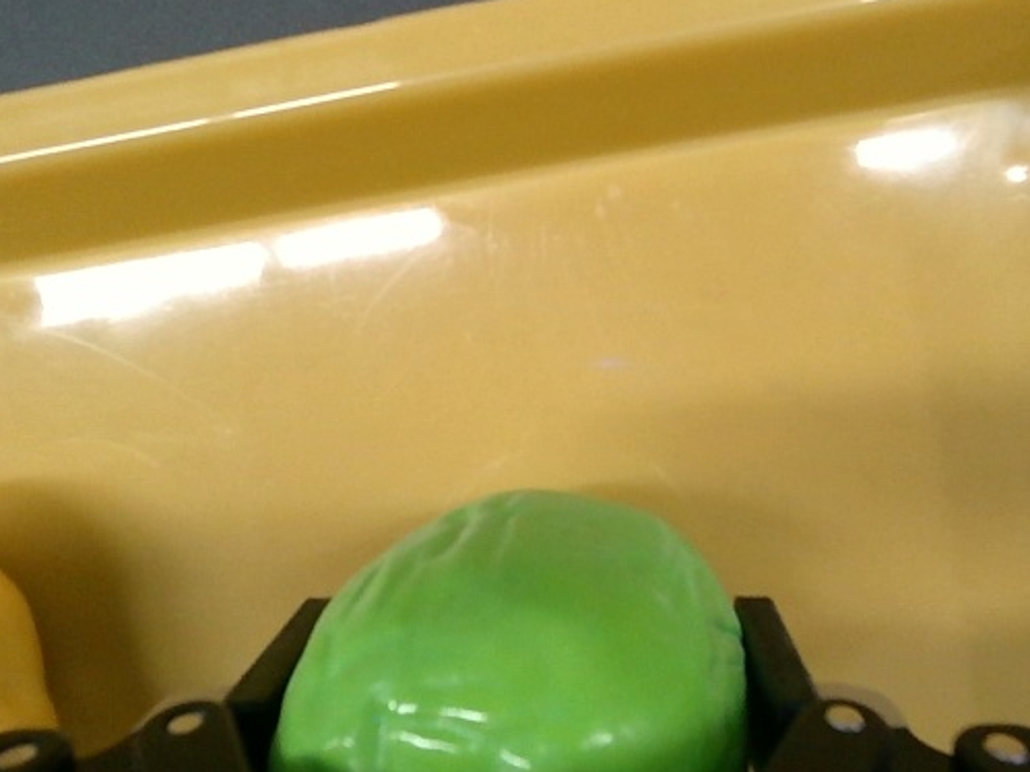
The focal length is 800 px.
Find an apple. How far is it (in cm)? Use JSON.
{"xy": [512, 673], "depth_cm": 10.4}
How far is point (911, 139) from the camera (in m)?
0.162
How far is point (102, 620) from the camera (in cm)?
16.9
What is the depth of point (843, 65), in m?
0.150
